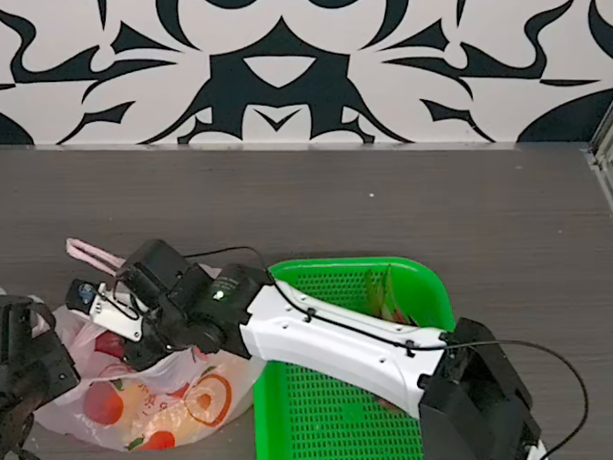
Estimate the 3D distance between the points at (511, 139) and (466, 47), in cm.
23.4
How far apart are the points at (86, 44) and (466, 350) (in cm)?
82.2
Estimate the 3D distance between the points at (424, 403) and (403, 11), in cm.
74.3
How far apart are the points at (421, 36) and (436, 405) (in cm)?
75.5
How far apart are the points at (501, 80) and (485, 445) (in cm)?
81.5
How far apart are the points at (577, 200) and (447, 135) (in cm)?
25.0
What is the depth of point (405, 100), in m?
1.219
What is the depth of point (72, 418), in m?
0.858
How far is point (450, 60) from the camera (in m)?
1.166
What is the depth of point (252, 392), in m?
0.849
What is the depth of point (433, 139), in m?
1.292
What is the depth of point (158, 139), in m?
1.274
